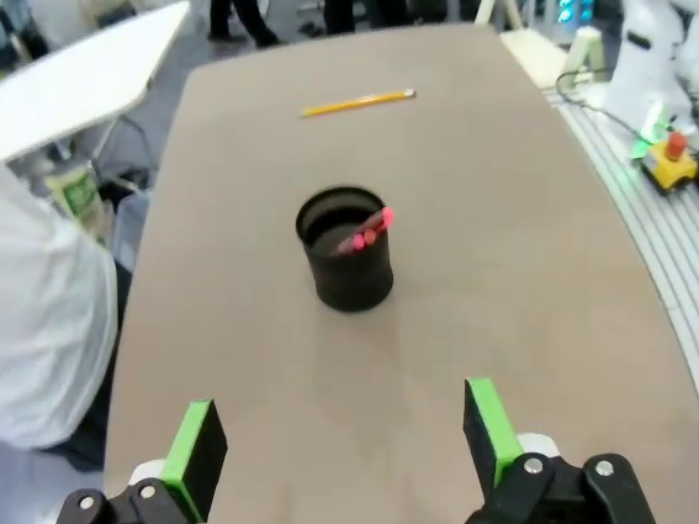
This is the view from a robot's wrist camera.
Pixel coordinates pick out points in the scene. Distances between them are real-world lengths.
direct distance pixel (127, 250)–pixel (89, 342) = 131 cm
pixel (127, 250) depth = 171 cm
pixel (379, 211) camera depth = 37 cm
